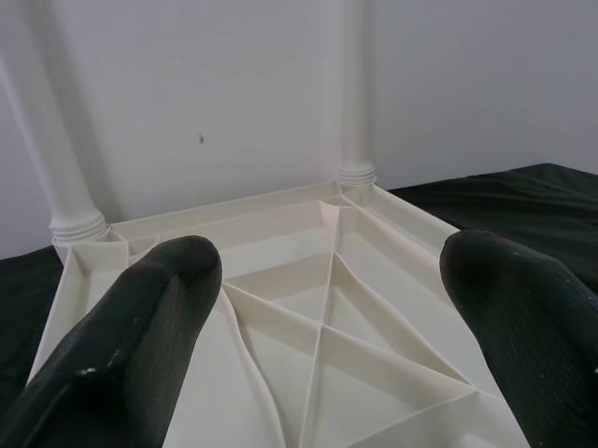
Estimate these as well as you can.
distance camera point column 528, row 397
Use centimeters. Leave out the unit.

6.9

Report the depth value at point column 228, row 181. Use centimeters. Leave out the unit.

48.0

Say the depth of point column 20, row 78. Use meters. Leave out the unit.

0.340

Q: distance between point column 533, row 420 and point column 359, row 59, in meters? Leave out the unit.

0.461

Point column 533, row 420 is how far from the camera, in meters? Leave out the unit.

0.068

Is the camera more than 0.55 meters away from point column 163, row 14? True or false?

false

